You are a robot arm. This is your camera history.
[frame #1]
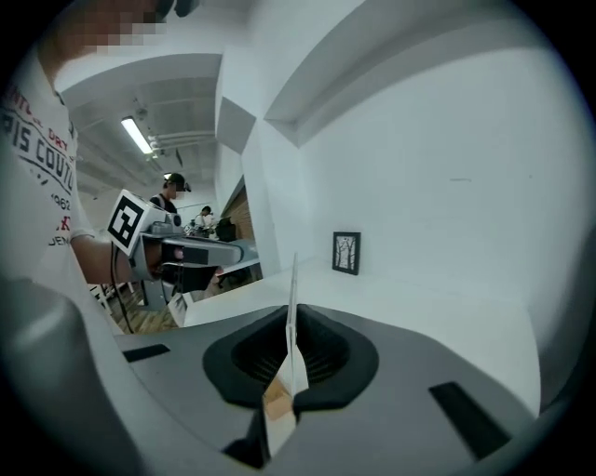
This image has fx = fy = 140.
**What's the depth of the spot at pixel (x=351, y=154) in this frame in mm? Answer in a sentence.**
In camera coordinates, the spot at pixel (x=351, y=154) has a depth of 419 mm.

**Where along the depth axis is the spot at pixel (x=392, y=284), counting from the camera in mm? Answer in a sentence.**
From the lens, the spot at pixel (x=392, y=284) is about 368 mm away.

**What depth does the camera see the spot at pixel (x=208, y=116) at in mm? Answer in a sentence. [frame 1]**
The image puts the spot at pixel (x=208, y=116) at a depth of 1879 mm.

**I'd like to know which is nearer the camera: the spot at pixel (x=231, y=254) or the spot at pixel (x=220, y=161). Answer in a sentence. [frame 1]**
Of the spot at pixel (x=231, y=254) and the spot at pixel (x=220, y=161), the shallower in depth is the spot at pixel (x=231, y=254).

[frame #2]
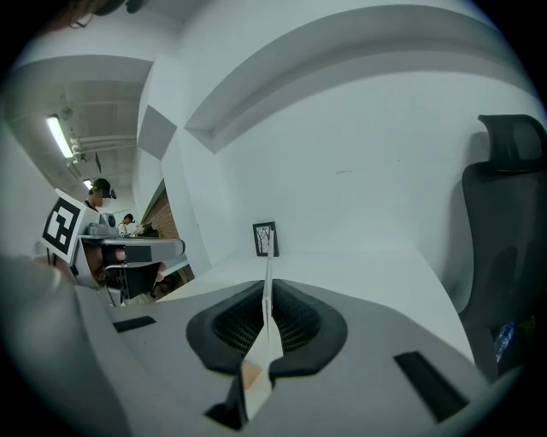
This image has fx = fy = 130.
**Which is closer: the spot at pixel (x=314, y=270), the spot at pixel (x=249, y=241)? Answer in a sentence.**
Between the spot at pixel (x=314, y=270) and the spot at pixel (x=249, y=241), the one more in the foreground is the spot at pixel (x=314, y=270).

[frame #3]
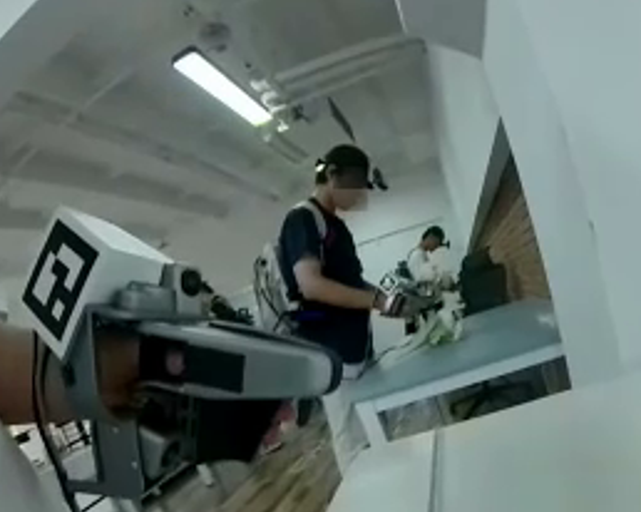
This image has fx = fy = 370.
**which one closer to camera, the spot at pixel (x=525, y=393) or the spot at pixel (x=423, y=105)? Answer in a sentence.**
Of the spot at pixel (x=525, y=393) and the spot at pixel (x=423, y=105), the shallower in depth is the spot at pixel (x=525, y=393).

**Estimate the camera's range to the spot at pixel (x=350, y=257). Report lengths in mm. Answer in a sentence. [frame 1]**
The spot at pixel (x=350, y=257) sits 491 mm from the camera.

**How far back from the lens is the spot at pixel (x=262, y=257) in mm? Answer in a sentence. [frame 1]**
The image puts the spot at pixel (x=262, y=257) at a depth of 897 mm.

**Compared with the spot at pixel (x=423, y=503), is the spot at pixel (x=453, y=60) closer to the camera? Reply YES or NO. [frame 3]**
NO

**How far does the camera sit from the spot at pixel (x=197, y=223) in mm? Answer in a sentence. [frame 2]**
The spot at pixel (x=197, y=223) sits 560 mm from the camera.

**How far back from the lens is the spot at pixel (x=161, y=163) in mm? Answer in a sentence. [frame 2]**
The camera is separated from the spot at pixel (x=161, y=163) by 720 mm.

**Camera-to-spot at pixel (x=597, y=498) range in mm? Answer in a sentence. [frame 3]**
The estimated depth of the spot at pixel (x=597, y=498) from the camera is 193 mm.

